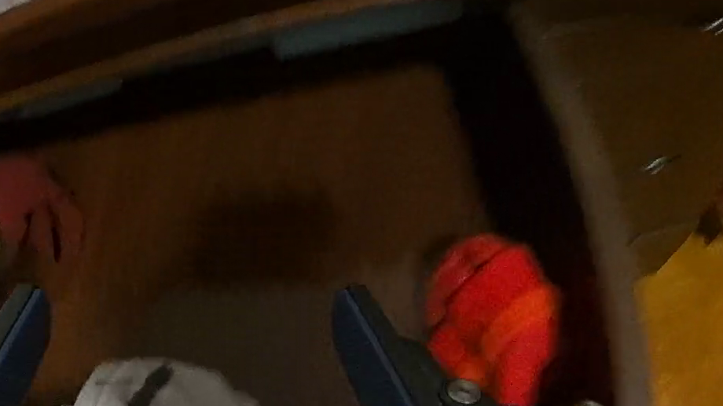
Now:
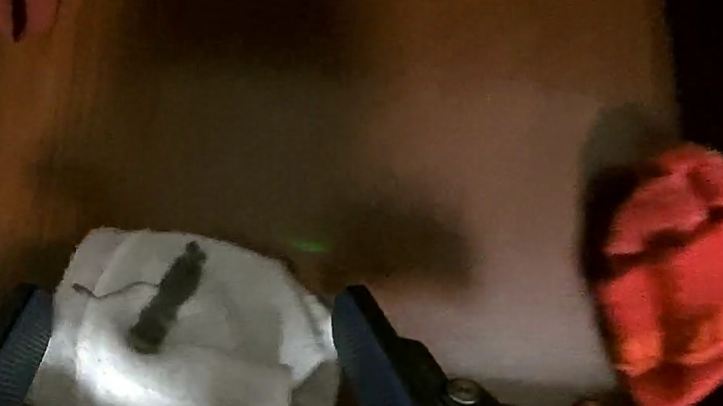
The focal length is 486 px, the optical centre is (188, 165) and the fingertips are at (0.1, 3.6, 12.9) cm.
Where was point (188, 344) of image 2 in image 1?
out of view
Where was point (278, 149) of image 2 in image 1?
[218, 314]
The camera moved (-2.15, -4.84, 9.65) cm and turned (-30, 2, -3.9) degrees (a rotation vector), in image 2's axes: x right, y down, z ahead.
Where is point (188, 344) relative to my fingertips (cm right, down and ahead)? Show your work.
Same point in image 1: out of view, so can't triangulate
Estimated depth ≈ 12.1 cm
Right of the camera ≈ 0.0 cm
Down from the camera ≈ 4.7 cm
Offset = (right, down, depth) - fingertips = (0.0, 4.7, 12.1) - (0.1, 3.6, 12.9) = (-0.1, 1.1, -0.8) cm
Between the fingers? yes
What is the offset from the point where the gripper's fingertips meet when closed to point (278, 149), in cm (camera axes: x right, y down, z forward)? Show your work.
Same point in image 1: (218, 314)
Lens distortion: too large to triangulate
Estimated depth ≈ 14.5 cm
Right of the camera = (x - centre x) × depth / focal length = (278 - 188) × 14.5 / 486 = 2.7 cm
Down from the camera = (y - centre y) × depth / focal length = (149 - 165) × 14.5 / 486 = -0.5 cm
Offset = (right, down, depth) - fingertips = (2.7, -0.5, 14.5) - (0.1, 3.6, 12.9) = (2.6, -4.1, 1.6) cm
Between the fingers? no
